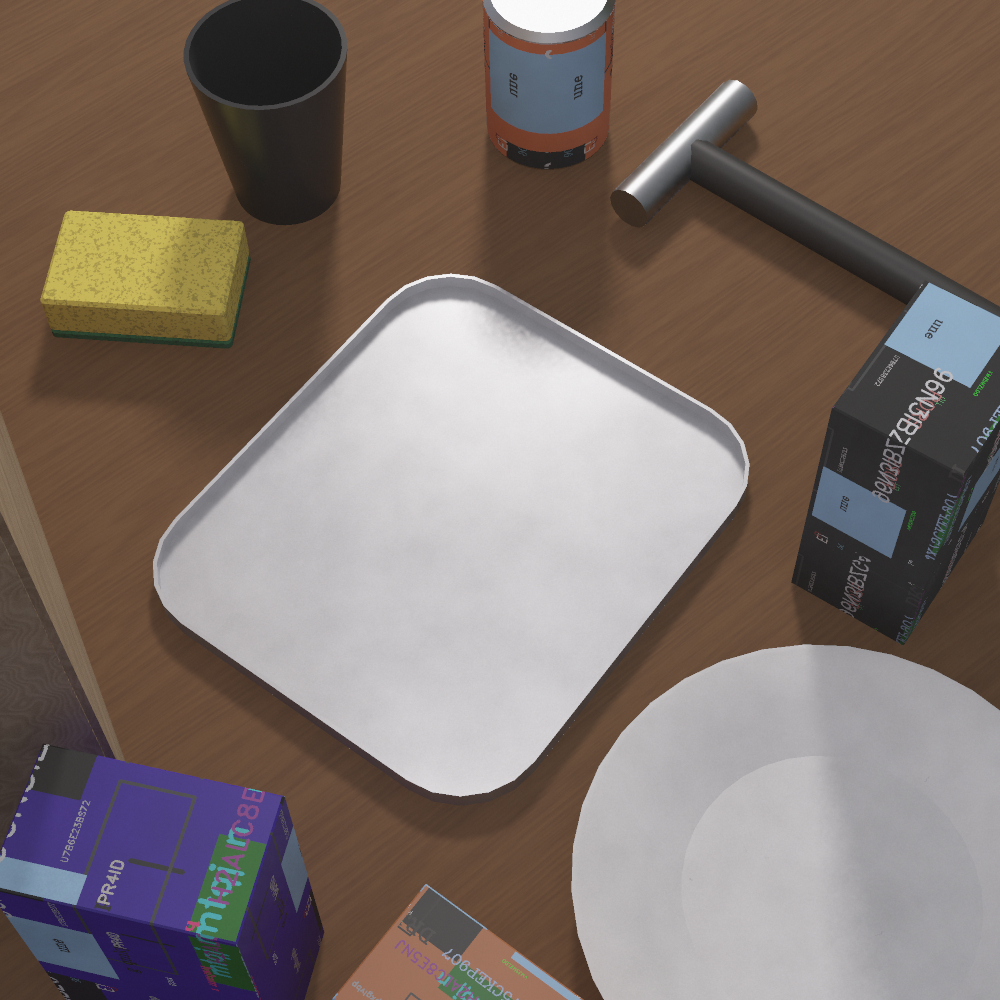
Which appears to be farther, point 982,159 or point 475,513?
point 982,159

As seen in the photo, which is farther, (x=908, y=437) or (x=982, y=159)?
(x=982, y=159)

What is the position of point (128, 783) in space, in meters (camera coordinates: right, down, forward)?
(-0.146, 0.111, 0.733)

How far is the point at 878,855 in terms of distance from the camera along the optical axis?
2.878 ft

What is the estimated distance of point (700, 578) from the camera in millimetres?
962

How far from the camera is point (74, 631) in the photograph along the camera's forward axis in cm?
89.2

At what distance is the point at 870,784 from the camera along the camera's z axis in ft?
2.940

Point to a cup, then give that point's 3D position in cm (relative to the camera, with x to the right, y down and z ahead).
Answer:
(273,68), at (-13.1, -24.9, 107.7)

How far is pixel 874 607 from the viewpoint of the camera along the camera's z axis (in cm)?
92.9

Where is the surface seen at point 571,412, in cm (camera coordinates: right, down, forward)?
(3.9, -4.8, 101.5)

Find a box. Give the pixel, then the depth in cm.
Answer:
(906,465), 82.4 cm

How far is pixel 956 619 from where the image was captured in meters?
0.947

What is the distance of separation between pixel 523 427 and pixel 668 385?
8.2 cm

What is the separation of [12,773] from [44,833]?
66 mm

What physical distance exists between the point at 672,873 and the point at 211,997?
22.6 centimetres

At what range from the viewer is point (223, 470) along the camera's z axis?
98.9 cm

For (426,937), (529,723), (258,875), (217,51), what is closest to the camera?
(258,875)

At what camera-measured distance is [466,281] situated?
105.7 centimetres

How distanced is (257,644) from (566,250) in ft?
0.992
